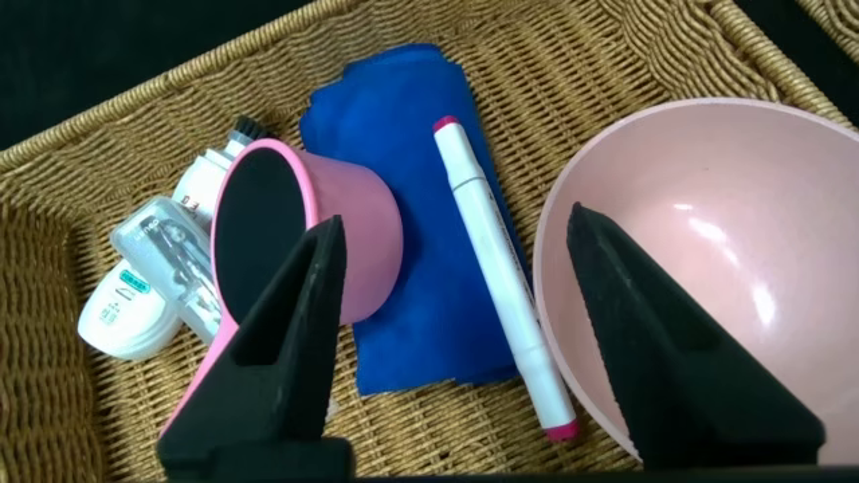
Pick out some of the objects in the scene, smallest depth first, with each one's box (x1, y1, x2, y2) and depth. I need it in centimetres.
- pink cup: [162, 140, 403, 432], 18.8 cm
- white marker pen: [434, 115, 578, 440], 19.1 cm
- blue cloth: [299, 44, 515, 394], 19.7 cm
- pink bowl: [534, 98, 859, 464], 19.7 cm
- clear plastic case: [110, 196, 221, 345], 21.3 cm
- white bottle: [78, 118, 264, 361], 22.4 cm
- white round container: [78, 260, 183, 361], 22.4 cm
- wicker basket: [0, 0, 850, 482], 27.0 cm

